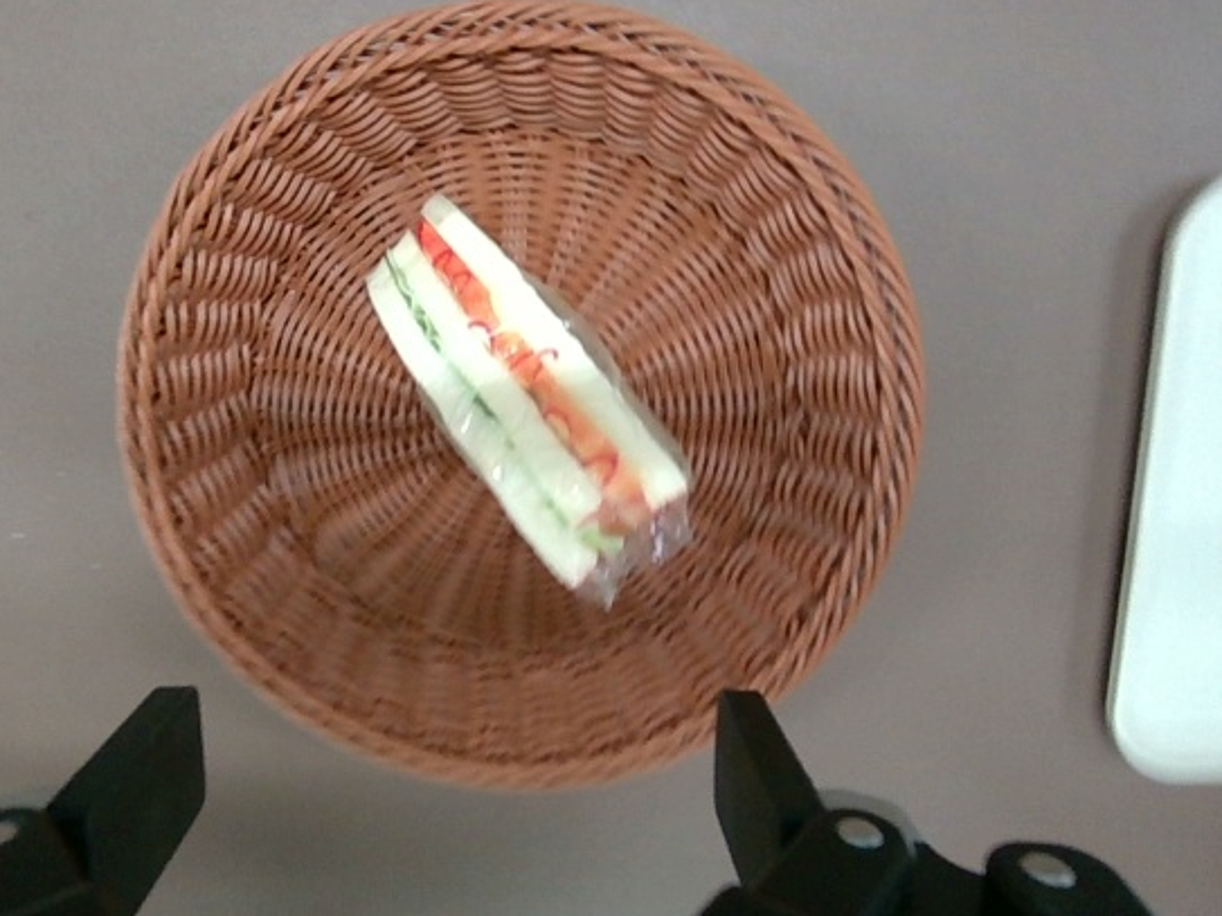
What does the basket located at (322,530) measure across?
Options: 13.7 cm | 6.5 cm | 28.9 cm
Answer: 28.9 cm
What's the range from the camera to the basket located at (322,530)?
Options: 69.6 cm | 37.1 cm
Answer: 37.1 cm
